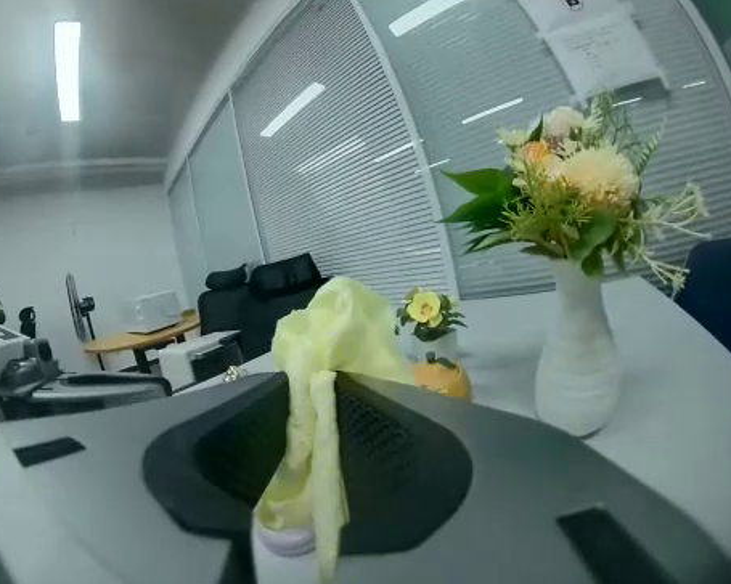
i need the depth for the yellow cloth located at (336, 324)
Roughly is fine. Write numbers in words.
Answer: Eleven centimetres
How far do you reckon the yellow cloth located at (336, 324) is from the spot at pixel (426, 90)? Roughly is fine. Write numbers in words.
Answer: Ninety-six centimetres
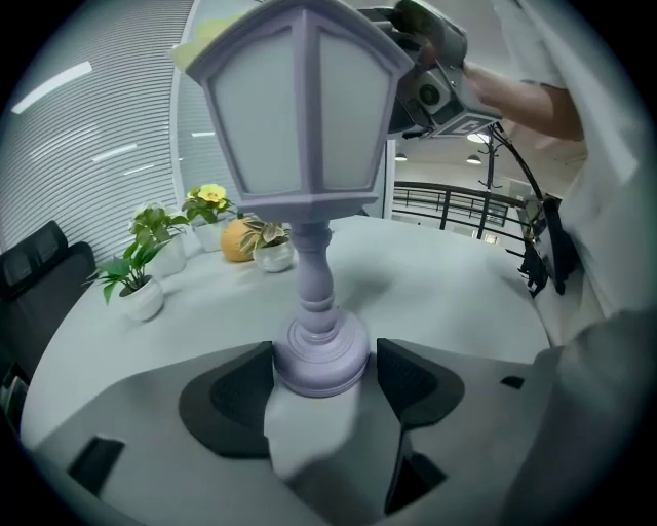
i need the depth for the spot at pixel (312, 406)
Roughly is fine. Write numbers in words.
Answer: Eight centimetres
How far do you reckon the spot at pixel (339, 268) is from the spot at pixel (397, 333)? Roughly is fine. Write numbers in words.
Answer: Thirteen centimetres
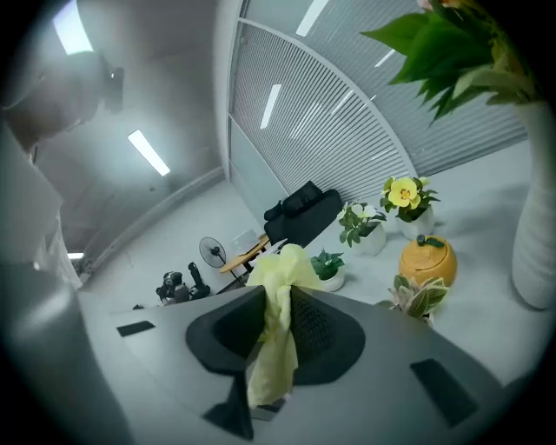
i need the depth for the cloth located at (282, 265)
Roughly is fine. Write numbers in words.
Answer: Eleven centimetres
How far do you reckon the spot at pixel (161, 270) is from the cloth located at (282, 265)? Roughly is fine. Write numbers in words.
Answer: Four hundred nine centimetres
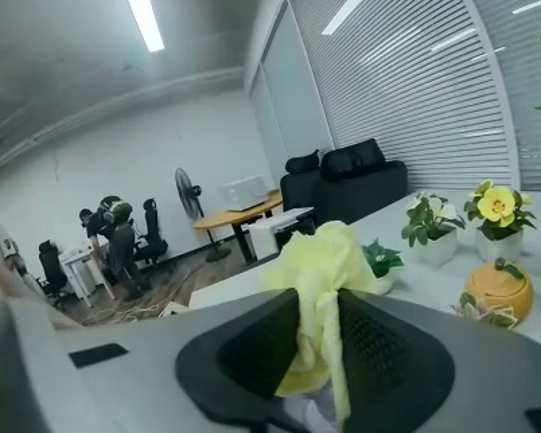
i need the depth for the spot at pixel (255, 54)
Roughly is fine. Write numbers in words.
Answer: Two hundred twenty-nine centimetres
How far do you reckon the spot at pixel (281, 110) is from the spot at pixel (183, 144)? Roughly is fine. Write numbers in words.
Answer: One hundred ninety-four centimetres
